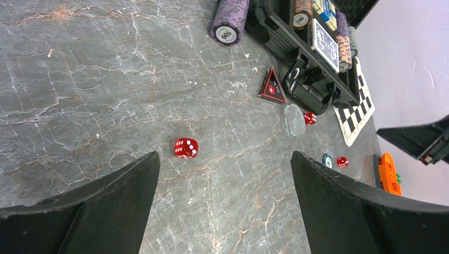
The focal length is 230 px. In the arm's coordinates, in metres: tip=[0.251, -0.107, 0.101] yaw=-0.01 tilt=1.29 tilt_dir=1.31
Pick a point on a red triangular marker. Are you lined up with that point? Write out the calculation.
Red triangular marker: at (271, 93)
Where the gripper would land if lowered vertically: (160, 170)
Error right in the image ≈ 0.170 m
Error up in the image ≈ 0.131 m
Image right, in the arm's axes = (cos(yaw), sin(yaw)) = (cos(-0.01), sin(-0.01)) = (1.000, -0.010)
Image up, in the arm's axes = (-sin(yaw), cos(yaw)) = (0.010, 1.000)
Move = error right × image right + error up × image up = 0.170 × (1.000, -0.010) + 0.131 × (0.010, 1.000) = (0.171, 0.129) m
Goal = tip + move = (0.251, -0.107) + (0.171, 0.129) = (0.422, 0.022) m
Distance to move = √(0.171² + 0.129²) = 0.214 m
Lined up (within 0.02 m)? 0.214 ≥ 0.02, so no
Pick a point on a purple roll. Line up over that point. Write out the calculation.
Purple roll: at (228, 25)
Where the gripper would land if lowered vertically: (160, 170)
Error right in the image ≈ 0.054 m
Error up in the image ≈ 0.176 m
Image right, in the arm's axes = (cos(yaw), sin(yaw)) = (cos(-0.01), sin(-0.01)) = (1.000, -0.010)
Image up, in the arm's axes = (-sin(yaw), cos(yaw)) = (0.010, 1.000)
Move = error right × image right + error up × image up = 0.054 × (1.000, -0.010) + 0.176 × (0.010, 1.000) = (0.056, 0.175) m
Goal = tip + move = (0.251, -0.107) + (0.056, 0.175) = (0.307, 0.068) m
Distance to move = √(0.056² + 0.175²) = 0.184 m
Lined up to begin with (within 0.02 m)? 0.184 ≥ 0.02, so no
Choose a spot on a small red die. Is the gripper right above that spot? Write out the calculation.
Small red die: at (342, 161)
Where the gripper would land if lowered vertically: (160, 170)
Error right in the image ≈ 0.405 m
Error up in the image ≈ 0.051 m
Image right, in the arm's axes = (cos(yaw), sin(yaw)) = (cos(-0.01), sin(-0.01)) = (1.000, -0.010)
Image up, in the arm's axes = (-sin(yaw), cos(yaw)) = (0.010, 1.000)
Move = error right × image right + error up × image up = 0.405 × (1.000, -0.010) + 0.051 × (0.010, 1.000) = (0.406, 0.047) m
Goal = tip + move = (0.251, -0.107) + (0.406, 0.047) = (0.657, -0.060) m
Distance to move = √(0.406² + 0.047²) = 0.409 m
Lined up (within 0.02 m)? 0.409 ≥ 0.02, so no
